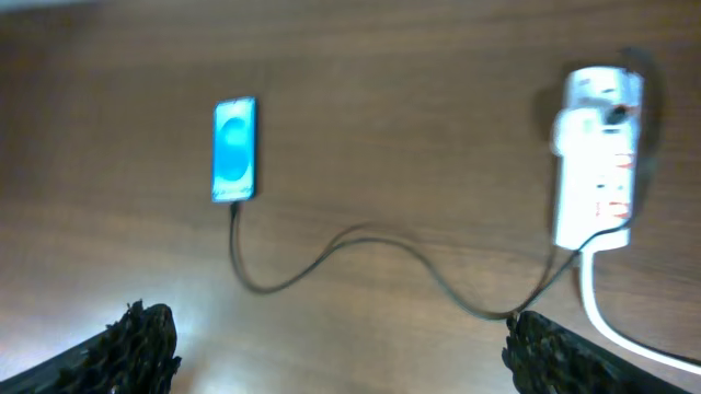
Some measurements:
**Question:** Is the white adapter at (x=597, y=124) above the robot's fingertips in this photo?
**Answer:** yes

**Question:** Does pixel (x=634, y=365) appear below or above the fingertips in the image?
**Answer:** below

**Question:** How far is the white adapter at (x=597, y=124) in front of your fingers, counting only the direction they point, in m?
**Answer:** 0.293

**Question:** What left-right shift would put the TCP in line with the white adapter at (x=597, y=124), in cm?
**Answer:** right by 25.7

